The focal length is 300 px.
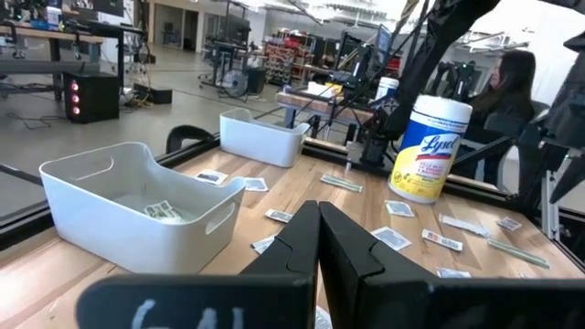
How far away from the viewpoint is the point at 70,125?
287.1 centimetres

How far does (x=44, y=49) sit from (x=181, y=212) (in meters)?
3.713

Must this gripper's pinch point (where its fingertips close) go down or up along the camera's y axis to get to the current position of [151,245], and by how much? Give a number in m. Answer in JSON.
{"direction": "down", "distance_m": 0.053}

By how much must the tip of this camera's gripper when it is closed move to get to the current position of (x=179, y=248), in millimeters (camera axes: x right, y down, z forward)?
(-118, 56, 168)

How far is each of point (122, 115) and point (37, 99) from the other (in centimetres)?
100.4

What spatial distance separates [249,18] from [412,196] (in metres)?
4.679

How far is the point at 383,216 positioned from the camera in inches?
21.12

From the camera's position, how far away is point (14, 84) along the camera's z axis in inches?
123.60

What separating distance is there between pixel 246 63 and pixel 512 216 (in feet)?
13.933

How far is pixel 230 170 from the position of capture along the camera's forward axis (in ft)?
1.964

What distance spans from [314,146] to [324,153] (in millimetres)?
64

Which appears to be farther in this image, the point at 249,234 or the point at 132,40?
the point at 132,40

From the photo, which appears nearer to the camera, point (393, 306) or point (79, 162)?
point (393, 306)

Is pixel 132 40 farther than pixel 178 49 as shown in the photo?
No

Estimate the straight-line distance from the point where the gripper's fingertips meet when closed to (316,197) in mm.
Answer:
447

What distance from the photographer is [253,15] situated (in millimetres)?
4506

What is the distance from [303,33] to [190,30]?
6.506 feet

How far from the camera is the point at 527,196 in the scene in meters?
0.673

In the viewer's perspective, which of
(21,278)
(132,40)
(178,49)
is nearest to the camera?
(21,278)

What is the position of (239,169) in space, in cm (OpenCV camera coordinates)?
(-11.4, 0.2, 61.1)

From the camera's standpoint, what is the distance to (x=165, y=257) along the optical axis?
11.01 inches

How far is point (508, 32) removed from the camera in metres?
3.485

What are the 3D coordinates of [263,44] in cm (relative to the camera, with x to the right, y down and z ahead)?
(-47.2, -190.1, 452.0)

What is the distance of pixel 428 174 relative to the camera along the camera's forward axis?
59.8 cm

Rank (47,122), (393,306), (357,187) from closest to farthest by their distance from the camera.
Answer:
1. (393,306)
2. (357,187)
3. (47,122)

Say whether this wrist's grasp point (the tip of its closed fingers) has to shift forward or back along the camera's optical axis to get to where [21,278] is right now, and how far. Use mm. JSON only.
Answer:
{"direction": "forward", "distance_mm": 167}

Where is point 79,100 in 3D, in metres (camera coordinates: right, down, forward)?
(-2.121, -0.675, 2.886)
